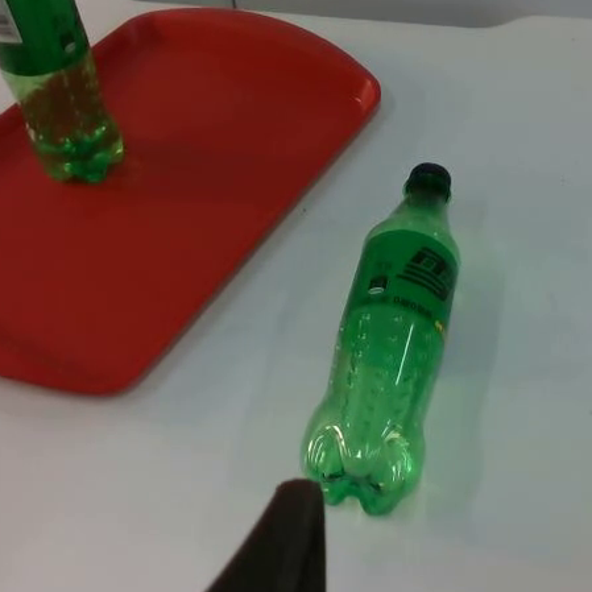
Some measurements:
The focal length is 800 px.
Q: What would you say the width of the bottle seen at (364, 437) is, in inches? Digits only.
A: 2.3
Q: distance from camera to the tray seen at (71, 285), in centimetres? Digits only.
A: 53.3
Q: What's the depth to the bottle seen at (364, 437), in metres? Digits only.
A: 0.402
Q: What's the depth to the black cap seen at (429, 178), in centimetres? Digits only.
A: 53.1
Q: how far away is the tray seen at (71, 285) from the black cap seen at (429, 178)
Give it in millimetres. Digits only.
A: 246
